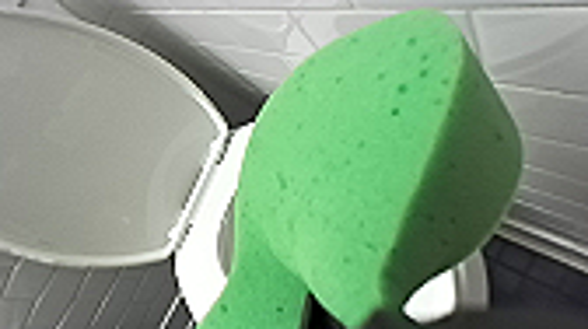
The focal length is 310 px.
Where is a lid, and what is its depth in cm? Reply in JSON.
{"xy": [113, 131], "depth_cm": 50.5}
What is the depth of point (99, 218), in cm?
51.3
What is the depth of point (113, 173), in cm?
52.1
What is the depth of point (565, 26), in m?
0.208
